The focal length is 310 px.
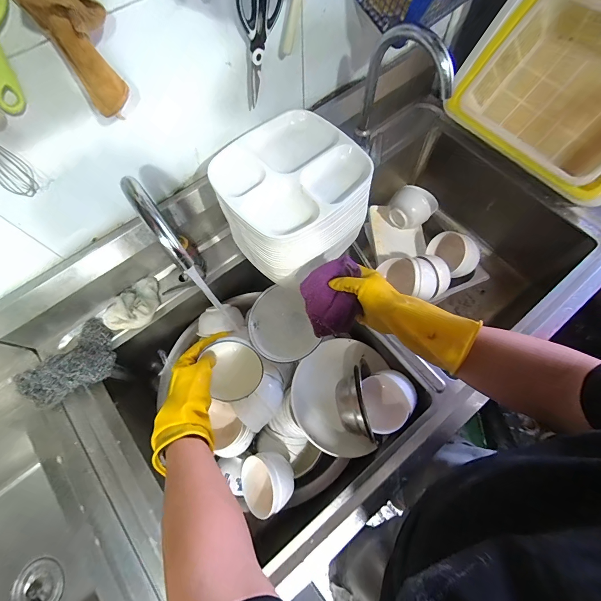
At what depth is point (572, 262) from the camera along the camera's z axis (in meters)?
0.765

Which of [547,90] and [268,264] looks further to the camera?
[547,90]

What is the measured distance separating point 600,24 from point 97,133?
3.151 feet

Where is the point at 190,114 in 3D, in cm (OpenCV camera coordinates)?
(-19.8, -33.4, 55.9)

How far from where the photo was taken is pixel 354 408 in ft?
1.998

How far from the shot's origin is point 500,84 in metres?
0.731

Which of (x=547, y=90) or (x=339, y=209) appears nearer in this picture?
(x=339, y=209)

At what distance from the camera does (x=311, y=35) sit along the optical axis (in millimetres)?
595

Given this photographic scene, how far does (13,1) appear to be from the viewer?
1.095 ft

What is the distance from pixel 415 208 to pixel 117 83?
680 millimetres

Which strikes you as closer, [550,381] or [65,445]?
[550,381]

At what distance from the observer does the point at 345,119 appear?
723 millimetres

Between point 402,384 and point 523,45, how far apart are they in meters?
0.777

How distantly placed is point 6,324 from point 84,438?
0.249m

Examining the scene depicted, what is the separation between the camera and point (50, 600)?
0.702m

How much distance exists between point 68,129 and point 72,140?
0.055 feet

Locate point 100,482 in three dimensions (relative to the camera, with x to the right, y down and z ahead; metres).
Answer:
(-0.360, 0.327, 0.560)

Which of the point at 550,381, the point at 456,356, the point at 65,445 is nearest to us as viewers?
the point at 550,381

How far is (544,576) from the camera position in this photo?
0.612 ft

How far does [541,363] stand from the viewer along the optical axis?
383 mm

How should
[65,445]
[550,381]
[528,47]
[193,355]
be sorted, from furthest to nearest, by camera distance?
[528,47] → [65,445] → [193,355] → [550,381]

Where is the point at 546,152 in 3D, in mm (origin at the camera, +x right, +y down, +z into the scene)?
(605, -363, 764)

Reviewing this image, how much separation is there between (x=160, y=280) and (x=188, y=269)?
12.50 inches
